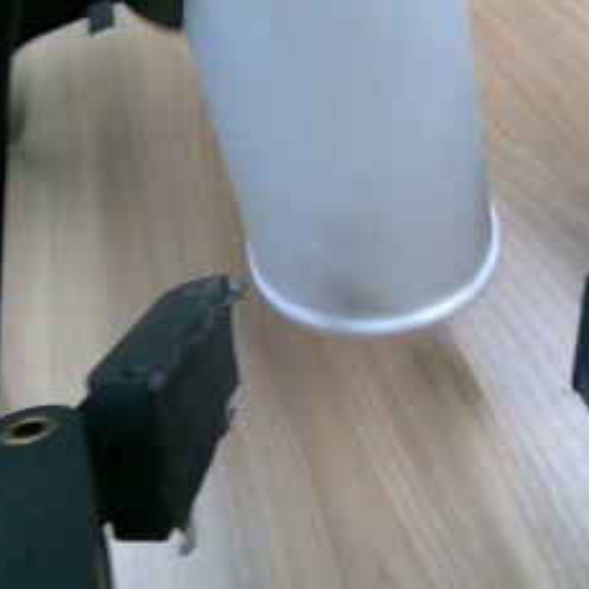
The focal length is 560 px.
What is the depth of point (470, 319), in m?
0.206
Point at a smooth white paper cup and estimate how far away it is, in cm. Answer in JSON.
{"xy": [332, 57], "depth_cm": 10.4}
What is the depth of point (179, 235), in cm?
26.5
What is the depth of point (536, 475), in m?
0.170
